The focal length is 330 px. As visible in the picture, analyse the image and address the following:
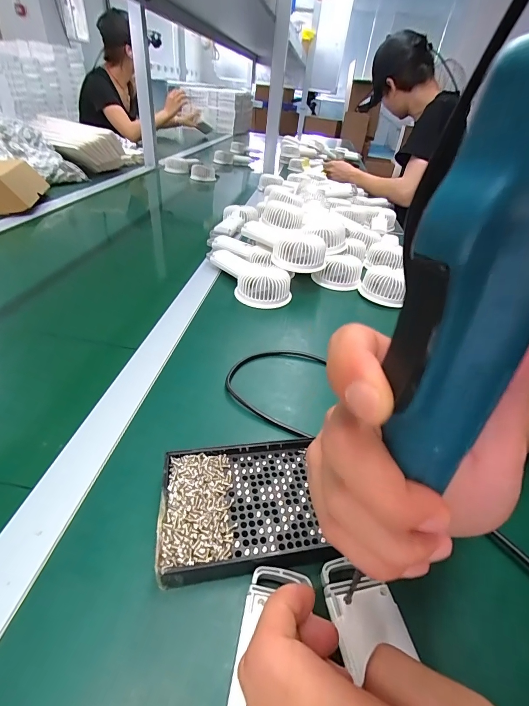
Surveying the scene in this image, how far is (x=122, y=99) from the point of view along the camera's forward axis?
1.614m

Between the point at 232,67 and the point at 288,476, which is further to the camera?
the point at 232,67

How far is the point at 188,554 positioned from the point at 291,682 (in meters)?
0.123

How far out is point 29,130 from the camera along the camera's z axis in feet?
2.896

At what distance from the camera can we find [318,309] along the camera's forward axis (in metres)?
0.528

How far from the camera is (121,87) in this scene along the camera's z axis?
61.54 inches

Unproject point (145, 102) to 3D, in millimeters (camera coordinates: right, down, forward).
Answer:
(-377, -791, 1050)

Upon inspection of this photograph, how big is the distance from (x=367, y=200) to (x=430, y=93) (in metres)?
0.523

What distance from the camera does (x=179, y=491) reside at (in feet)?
0.802

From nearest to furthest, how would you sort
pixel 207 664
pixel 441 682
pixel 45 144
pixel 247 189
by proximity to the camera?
pixel 441 682, pixel 207 664, pixel 45 144, pixel 247 189

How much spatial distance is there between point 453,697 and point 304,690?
0.175 ft

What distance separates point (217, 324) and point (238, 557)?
306 millimetres

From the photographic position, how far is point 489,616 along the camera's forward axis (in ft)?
0.746

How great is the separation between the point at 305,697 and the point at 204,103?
2.535 metres

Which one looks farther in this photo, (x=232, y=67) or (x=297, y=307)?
(x=232, y=67)

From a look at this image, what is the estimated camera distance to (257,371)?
395 millimetres

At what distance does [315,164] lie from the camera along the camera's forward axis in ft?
4.560

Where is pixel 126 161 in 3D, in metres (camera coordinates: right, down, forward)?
(-0.476, -0.660, 1.147)

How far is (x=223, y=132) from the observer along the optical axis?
212.4 cm

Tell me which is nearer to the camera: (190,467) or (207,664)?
(207,664)

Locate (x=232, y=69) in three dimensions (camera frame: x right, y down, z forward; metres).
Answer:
(-0.212, -1.908, 2.238)

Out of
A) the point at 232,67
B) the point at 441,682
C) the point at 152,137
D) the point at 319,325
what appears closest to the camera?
the point at 441,682

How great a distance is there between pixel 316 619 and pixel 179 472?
138mm
